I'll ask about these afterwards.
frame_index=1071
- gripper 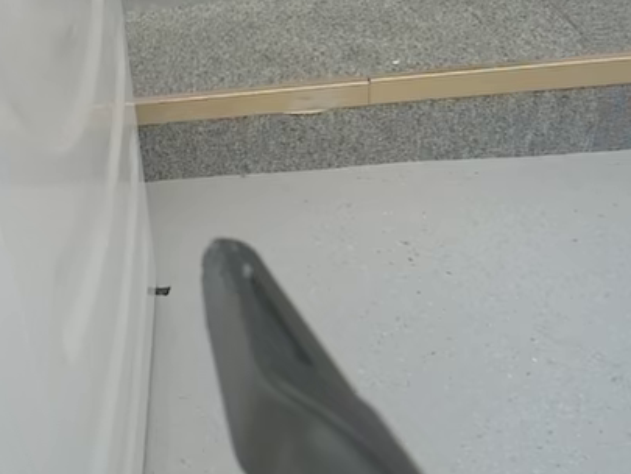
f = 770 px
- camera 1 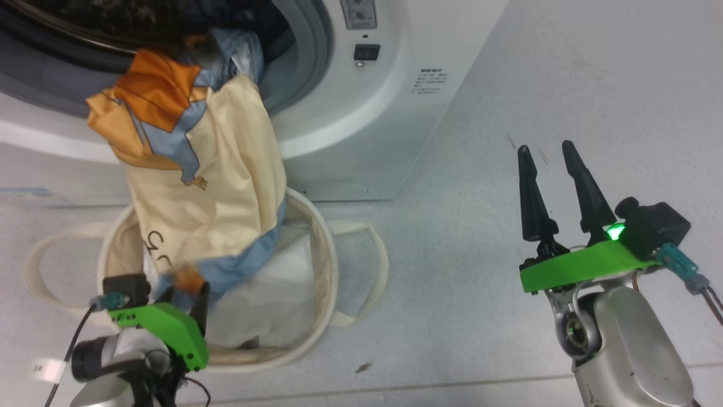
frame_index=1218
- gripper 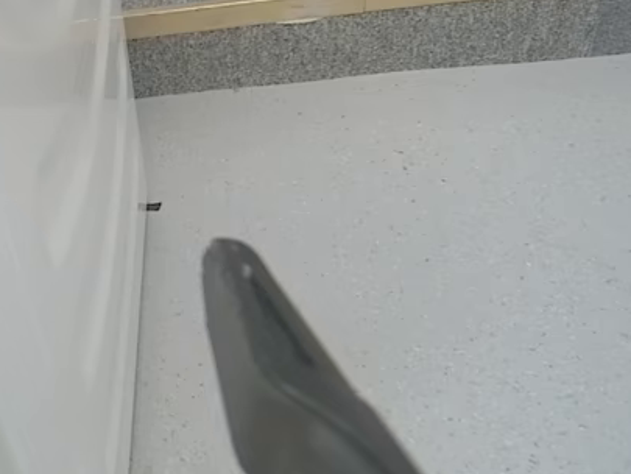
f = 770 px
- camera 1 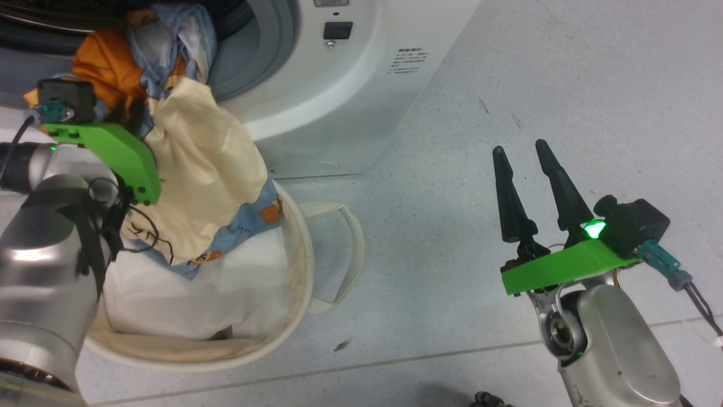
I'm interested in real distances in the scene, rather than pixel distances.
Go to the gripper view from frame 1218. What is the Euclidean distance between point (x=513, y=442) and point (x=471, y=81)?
roughly 451 millimetres
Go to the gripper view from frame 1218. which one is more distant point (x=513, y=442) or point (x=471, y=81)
point (x=471, y=81)
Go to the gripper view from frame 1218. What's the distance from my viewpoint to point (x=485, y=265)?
roughly 741 millimetres
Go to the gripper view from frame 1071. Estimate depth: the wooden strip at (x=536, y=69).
roughly 939 millimetres
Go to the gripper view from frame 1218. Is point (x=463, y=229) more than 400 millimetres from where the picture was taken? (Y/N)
Y
